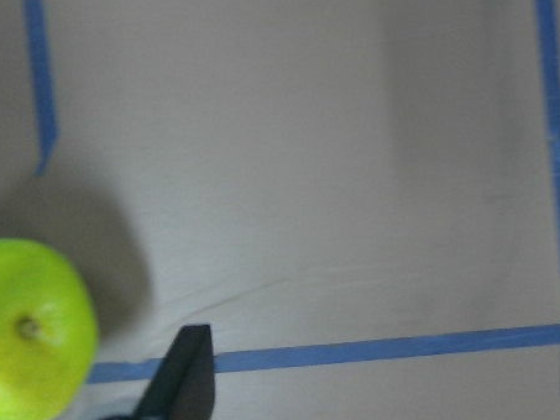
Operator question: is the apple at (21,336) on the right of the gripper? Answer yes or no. no
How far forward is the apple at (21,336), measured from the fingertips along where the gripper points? The apple at (21,336) is 7.8 cm ahead.
